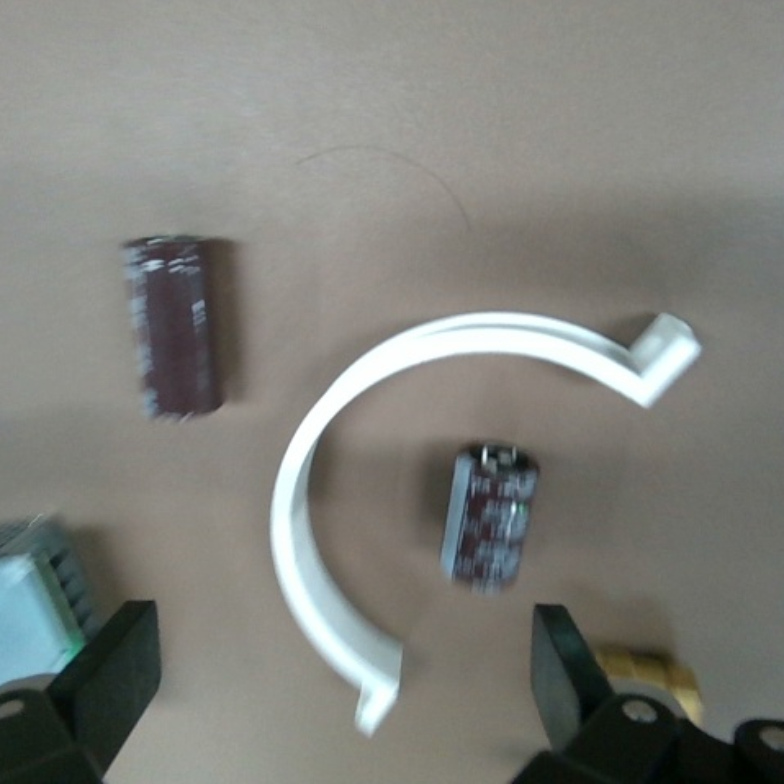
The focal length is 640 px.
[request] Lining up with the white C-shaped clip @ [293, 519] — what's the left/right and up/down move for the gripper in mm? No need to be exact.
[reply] 25 millimeters to the left / 9 millimeters up.
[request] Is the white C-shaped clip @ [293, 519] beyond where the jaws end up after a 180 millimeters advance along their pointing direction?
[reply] No.
